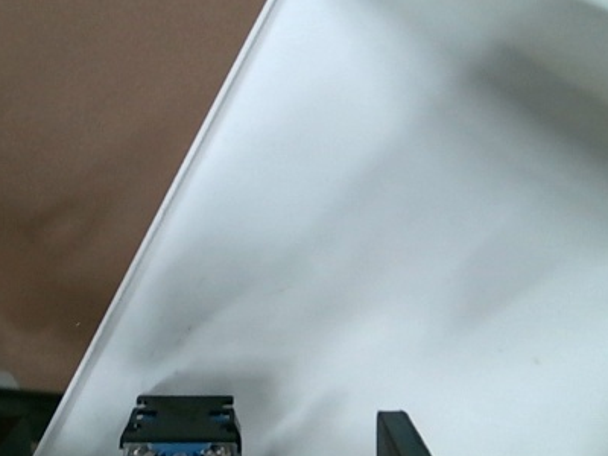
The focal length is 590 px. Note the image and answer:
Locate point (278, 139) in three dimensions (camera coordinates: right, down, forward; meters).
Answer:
(-0.010, -0.034, 0.221)

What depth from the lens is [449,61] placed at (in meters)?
0.227

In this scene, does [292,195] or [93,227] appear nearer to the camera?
[292,195]

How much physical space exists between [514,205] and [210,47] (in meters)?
0.139

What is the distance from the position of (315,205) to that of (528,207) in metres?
0.085

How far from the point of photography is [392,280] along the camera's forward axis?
241 mm

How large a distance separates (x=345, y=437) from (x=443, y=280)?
0.075 metres

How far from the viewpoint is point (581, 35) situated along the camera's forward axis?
0.195 metres

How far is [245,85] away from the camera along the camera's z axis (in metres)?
0.216

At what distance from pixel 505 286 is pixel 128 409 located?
0.156 metres

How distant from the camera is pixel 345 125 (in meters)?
0.227

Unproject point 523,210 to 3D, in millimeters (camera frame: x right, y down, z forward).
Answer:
(86, -7, 243)

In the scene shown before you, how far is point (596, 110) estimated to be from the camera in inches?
8.75

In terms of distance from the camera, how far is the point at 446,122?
0.235 metres

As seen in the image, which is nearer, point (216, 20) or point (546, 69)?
point (546, 69)

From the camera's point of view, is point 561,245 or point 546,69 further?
point 561,245

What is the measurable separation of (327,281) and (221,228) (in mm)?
48

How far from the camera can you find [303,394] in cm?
24.3

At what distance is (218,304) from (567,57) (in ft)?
0.501

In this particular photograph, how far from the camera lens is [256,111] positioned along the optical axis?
21.7 cm

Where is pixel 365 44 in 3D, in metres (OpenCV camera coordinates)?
(0.023, -0.070, 0.225)
